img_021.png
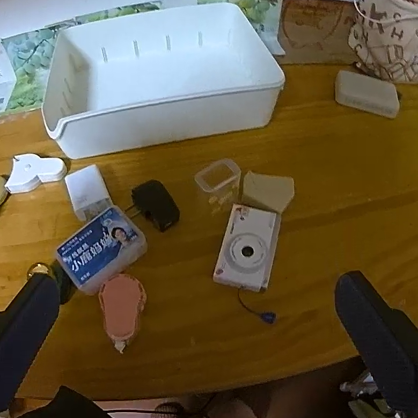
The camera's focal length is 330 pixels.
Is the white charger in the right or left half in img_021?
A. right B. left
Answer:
B
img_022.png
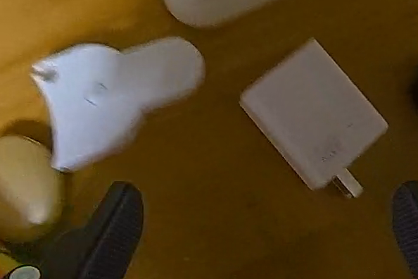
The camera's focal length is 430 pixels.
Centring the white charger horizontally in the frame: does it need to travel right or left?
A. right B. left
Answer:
B
